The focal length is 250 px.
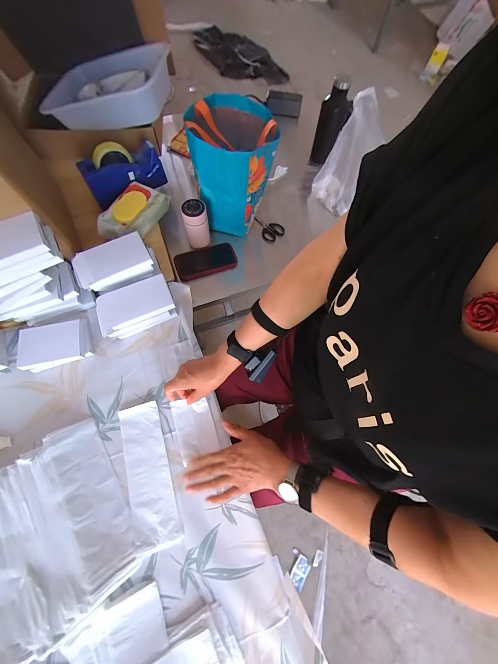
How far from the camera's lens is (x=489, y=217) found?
0.524 ft

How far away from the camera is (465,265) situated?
169 millimetres

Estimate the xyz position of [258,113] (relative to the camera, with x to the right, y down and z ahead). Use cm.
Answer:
(2.5, -57.5, 66.2)

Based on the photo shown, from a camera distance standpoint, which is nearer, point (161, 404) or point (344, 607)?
point (161, 404)

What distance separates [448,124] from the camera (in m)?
0.18

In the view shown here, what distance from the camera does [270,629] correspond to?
0.42 metres

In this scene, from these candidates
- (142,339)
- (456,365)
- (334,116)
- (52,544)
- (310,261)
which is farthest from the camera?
(334,116)

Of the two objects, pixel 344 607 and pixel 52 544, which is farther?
pixel 344 607

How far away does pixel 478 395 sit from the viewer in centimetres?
16.6

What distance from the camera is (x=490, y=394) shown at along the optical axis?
16.0 cm

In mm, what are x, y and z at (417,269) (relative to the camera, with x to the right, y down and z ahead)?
(133, -49, 198)

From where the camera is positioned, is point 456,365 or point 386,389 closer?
point 456,365

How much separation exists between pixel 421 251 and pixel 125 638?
0.68 metres

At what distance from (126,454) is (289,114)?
130.5cm

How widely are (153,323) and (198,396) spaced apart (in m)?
0.22

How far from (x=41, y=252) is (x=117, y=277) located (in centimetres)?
13.9

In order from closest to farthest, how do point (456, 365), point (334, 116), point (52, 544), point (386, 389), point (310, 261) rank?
point (456, 365), point (386, 389), point (310, 261), point (52, 544), point (334, 116)

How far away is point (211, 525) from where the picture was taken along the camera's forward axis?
0.47m

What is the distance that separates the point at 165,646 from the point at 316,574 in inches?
26.53

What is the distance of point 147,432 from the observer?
51.4 centimetres

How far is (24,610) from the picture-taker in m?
0.38

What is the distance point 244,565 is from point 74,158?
1157 millimetres

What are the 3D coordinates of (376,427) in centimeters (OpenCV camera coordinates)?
(12.8, 9.6, 25.1)
